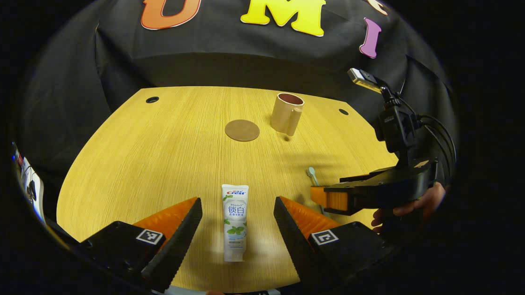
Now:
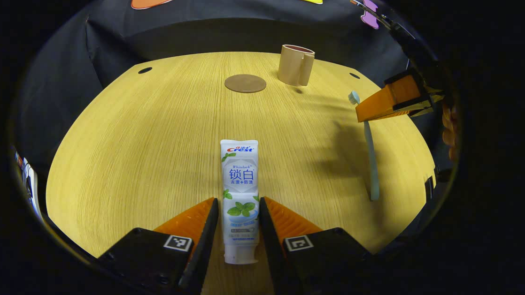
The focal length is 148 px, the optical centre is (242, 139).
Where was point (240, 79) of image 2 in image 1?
[238, 126]
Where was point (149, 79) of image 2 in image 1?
[157, 114]
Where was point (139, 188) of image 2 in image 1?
hidden
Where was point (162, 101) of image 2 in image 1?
[172, 142]
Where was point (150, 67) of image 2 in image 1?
[157, 97]
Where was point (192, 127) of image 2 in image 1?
[200, 172]
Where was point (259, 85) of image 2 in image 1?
[253, 133]
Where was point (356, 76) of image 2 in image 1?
[345, 112]
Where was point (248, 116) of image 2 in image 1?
[242, 164]
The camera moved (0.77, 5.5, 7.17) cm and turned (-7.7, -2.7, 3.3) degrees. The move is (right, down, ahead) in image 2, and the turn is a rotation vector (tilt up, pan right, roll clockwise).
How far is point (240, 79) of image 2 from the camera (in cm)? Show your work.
In image 1: (238, 126)
Lens distortion: too large to triangulate
Depth by eye ≈ 28.8 cm
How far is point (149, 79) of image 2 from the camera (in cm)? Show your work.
In image 1: (157, 114)
Lens distortion: too large to triangulate
Depth by eye ≈ 30.3 cm
